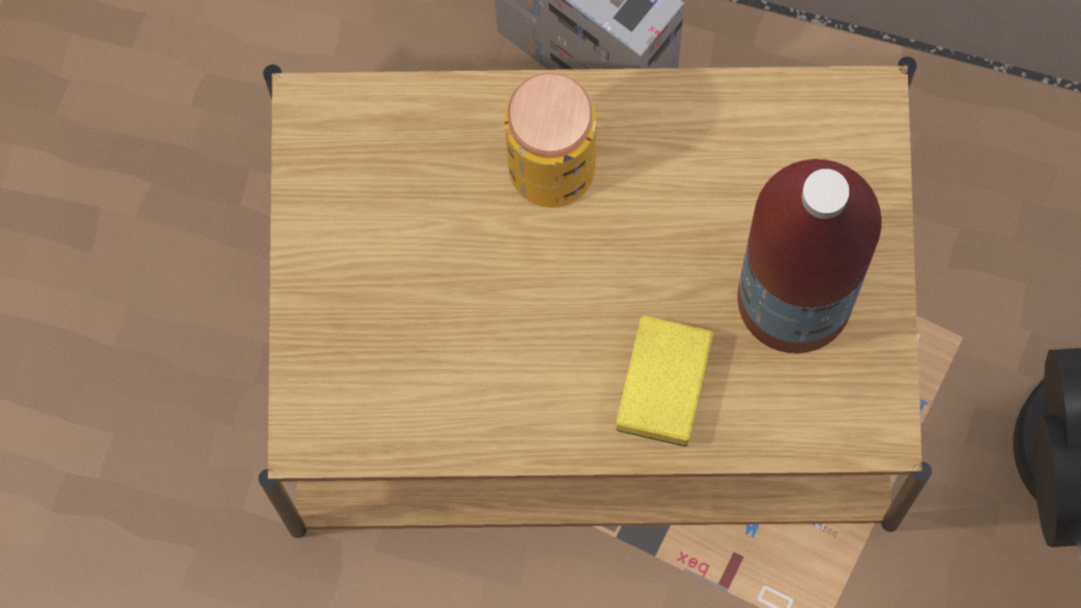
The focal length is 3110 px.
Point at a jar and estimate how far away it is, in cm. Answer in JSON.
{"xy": [551, 139], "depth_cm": 223.7}
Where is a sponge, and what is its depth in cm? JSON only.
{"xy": [664, 381], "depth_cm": 231.8}
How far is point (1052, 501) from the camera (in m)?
2.40
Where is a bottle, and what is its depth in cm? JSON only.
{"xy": [807, 254], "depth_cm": 210.5}
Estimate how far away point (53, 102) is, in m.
2.67
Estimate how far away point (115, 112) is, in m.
2.66
